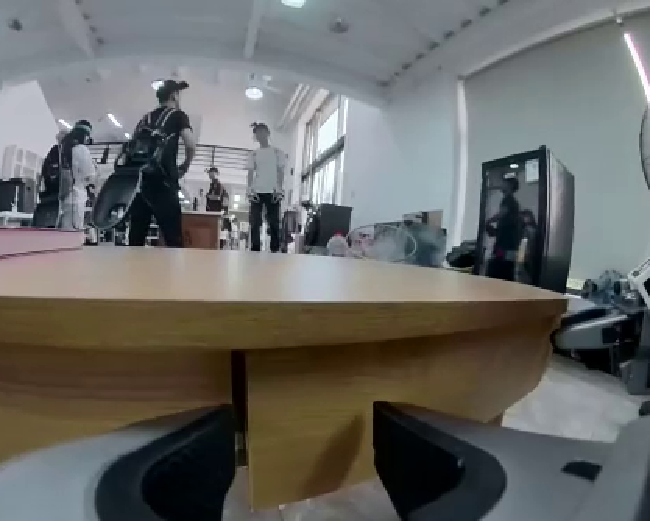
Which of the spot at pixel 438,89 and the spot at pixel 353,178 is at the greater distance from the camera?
The spot at pixel 353,178

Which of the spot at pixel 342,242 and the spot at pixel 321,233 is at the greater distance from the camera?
The spot at pixel 321,233

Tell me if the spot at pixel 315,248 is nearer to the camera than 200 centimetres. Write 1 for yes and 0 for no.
0

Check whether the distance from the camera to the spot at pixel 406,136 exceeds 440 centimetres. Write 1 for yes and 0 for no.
0

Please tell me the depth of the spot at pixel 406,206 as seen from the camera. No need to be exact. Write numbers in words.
Two hundred eighty-five centimetres

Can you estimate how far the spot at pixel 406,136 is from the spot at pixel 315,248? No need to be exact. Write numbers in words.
One hundred eighty-seven centimetres

